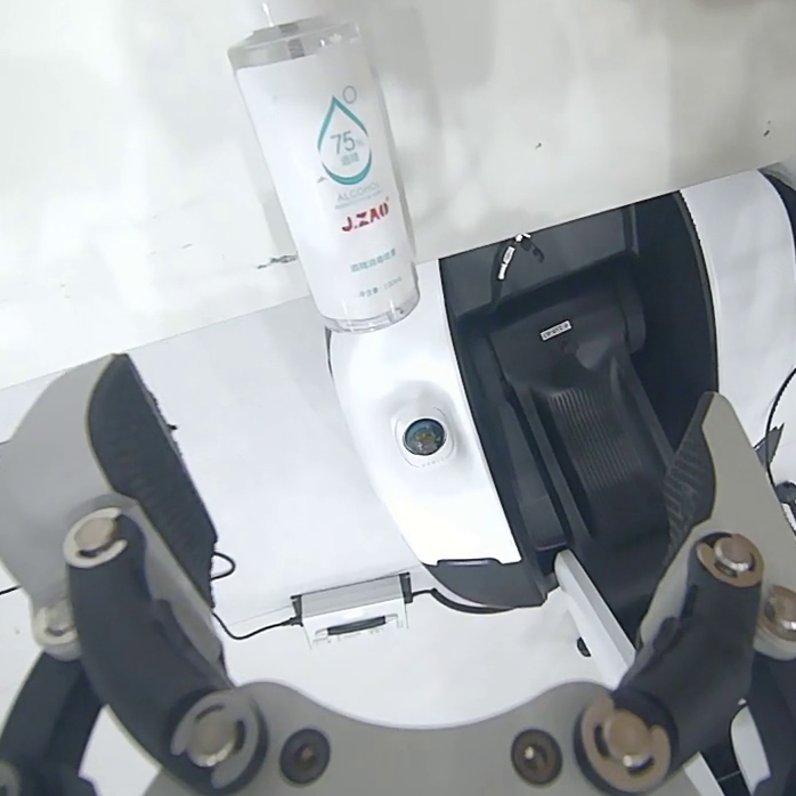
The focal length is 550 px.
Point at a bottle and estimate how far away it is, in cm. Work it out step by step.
Position in the image: (303, 72)
Opposite edges: (242, 95), (364, 53)
Apparent size = √((364 − 242)² + (95 − 53)²) = 129 px
Physical size ≈ 3.6 cm
Distance from the camera = focal length × physical size ÷ apparent size = 550 × 3.6 ÷ 129 = 15.3 cm
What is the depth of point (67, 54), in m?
0.161
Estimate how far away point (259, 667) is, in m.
1.382
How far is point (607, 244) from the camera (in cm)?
68.0
